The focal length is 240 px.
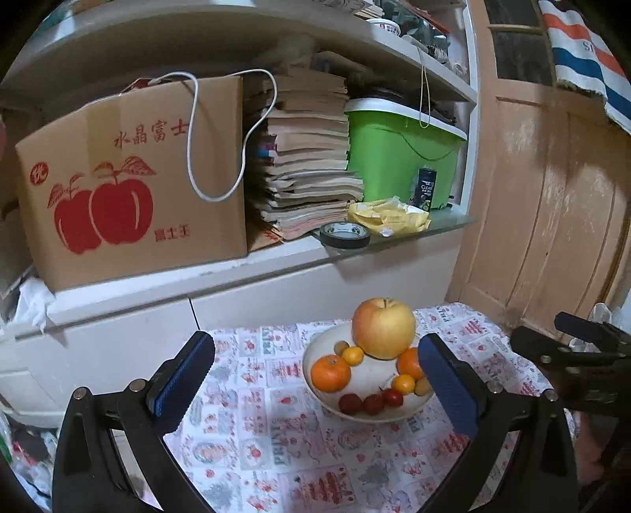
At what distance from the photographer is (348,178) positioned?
48.2 cm

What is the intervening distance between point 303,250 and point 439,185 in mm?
499

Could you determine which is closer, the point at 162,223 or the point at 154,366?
the point at 162,223

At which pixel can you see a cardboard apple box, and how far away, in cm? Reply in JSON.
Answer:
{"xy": [130, 190], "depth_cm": 25.5}

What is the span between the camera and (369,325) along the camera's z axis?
309 mm

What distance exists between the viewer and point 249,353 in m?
0.339

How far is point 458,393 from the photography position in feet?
0.217

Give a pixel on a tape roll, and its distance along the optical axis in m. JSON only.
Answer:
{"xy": [345, 235], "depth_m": 0.434}

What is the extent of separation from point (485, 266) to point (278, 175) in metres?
0.904

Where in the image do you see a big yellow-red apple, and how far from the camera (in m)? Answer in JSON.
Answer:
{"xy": [383, 328], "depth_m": 0.301}

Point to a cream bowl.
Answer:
[316, 353]

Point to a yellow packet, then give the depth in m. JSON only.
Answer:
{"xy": [389, 215], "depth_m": 0.425}

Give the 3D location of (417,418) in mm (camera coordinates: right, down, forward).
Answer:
(131, 196, 241)

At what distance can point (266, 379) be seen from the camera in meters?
0.298

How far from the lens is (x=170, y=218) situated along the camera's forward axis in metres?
0.301

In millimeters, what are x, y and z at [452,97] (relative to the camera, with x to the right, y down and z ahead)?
(438, -525, 539)

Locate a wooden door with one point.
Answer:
(552,217)

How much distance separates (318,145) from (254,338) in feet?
1.243

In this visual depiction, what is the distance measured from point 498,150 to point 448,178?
327 millimetres

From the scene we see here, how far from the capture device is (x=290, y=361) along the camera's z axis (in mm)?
329

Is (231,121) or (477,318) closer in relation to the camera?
(231,121)

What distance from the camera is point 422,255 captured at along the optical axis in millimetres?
639

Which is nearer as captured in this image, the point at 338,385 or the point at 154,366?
the point at 338,385
